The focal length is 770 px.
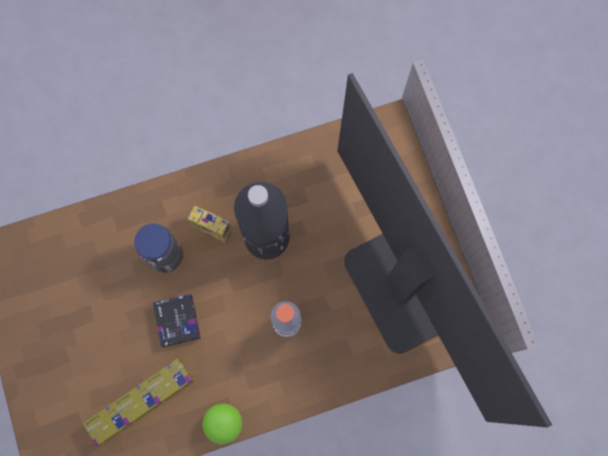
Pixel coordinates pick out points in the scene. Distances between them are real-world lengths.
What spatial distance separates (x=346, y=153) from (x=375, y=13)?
135.8 centimetres

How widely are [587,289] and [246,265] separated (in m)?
1.345

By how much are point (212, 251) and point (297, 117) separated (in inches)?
43.66

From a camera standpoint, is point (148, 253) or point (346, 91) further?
point (148, 253)

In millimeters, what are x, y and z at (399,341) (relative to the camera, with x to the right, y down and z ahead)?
(179, 213, 1436)

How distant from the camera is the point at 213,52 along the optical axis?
2555mm

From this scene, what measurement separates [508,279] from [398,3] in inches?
60.21

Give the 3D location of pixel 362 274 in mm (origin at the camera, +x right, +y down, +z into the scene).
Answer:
(111, 89, 1465)

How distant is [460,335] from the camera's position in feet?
3.982

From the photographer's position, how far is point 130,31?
2572 millimetres

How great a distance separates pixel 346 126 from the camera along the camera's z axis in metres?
1.282

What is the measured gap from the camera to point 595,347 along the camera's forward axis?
2.339 metres

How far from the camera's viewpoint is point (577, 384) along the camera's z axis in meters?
2.314

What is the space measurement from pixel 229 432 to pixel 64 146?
1.442 metres

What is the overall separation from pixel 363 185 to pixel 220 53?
4.385 feet

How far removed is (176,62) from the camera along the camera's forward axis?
2546mm

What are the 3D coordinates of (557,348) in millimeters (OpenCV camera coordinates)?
(774, 369, 2338)

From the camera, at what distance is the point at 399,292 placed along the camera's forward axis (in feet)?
4.539

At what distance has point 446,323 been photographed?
1.270 meters
